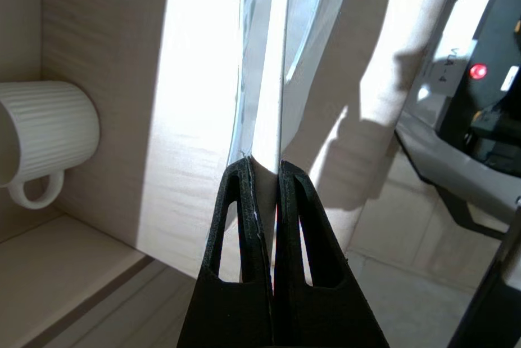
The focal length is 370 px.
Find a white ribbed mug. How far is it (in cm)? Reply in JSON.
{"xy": [23, 134], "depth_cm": 30.0}
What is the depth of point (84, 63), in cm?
36.5
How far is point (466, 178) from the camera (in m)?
0.616
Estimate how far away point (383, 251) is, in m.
0.924
